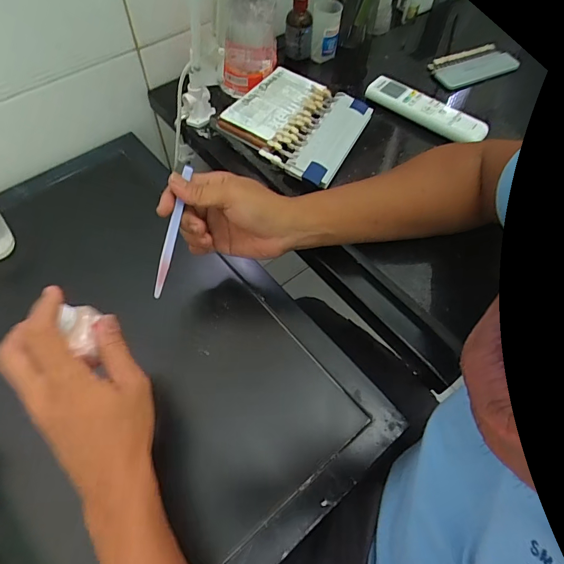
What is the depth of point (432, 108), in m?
0.576
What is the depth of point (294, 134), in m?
0.550
